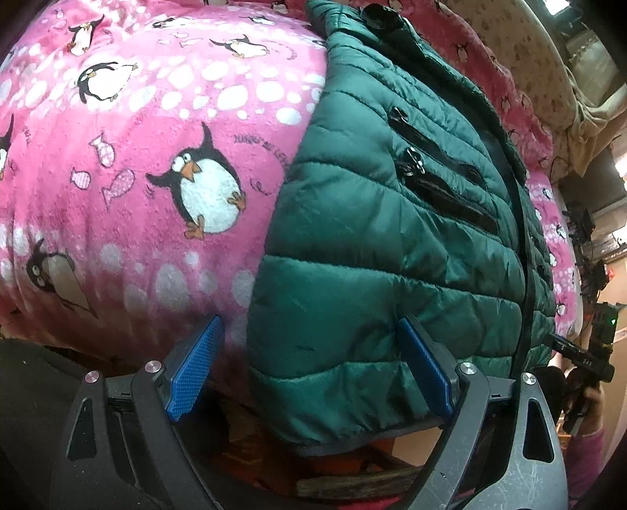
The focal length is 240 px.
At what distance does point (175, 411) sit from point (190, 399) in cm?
1.5

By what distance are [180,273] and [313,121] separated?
95 mm

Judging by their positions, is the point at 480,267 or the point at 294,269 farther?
the point at 480,267

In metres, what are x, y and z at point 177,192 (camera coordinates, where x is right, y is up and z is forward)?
(-0.062, 0.030, 0.098)

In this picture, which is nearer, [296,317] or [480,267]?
[296,317]

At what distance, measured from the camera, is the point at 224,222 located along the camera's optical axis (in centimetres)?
10.5

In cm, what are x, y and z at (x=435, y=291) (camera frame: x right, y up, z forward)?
(6.4, -1.8, 11.2)

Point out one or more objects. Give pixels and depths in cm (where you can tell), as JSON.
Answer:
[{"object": "dark green quilted jacket", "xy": [391, 235], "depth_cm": 10.2}, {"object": "pink penguin blanket", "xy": [156, 176], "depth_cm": 9.5}, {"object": "cream patterned sheet", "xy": [529, 71]}]

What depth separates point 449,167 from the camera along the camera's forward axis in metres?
0.149

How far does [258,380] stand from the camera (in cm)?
8.5

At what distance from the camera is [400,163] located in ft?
0.388

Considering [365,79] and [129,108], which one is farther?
[365,79]

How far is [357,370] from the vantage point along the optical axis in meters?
0.095

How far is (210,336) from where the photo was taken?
0.310 ft

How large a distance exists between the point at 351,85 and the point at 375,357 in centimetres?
14.6

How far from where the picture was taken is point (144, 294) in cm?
9.8

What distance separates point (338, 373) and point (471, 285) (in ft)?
0.308

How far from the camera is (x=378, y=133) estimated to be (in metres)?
0.112
